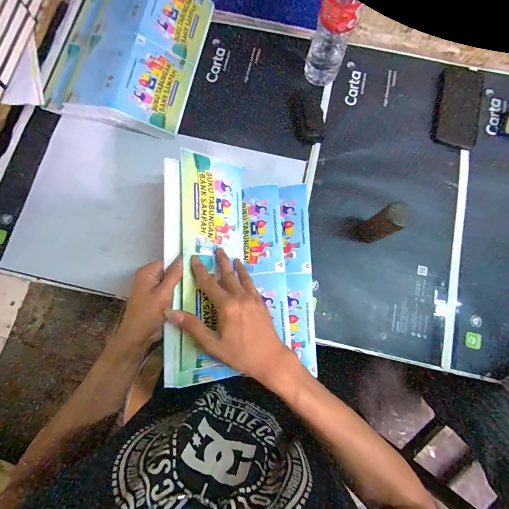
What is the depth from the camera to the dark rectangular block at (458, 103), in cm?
54.5
